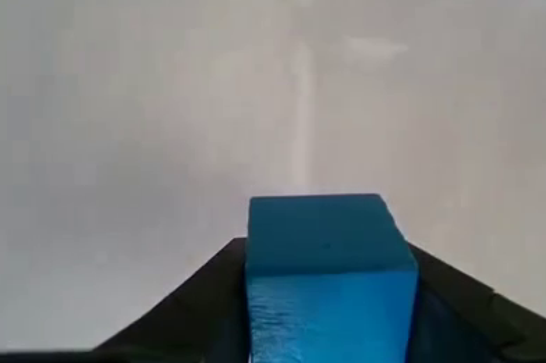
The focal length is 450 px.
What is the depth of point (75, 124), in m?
0.189
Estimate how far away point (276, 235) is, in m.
0.092
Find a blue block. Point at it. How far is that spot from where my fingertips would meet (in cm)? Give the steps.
Where the fingertips would meet: at (314, 269), depth ≈ 10.9 cm
Blue block: at (332, 266), depth ≈ 8.3 cm
Forward = object depth - fingertip depth = 8.3 - 10.9 = -2.6 cm
Right of the fingertips ≈ 0.1 cm
Down from the fingertips ≈ -0.5 cm
Total distance = √(forward² + right² + down²) = √((-2.6)² + 0.1² + (-0.5)²) = 2.6 cm
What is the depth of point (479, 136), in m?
0.234
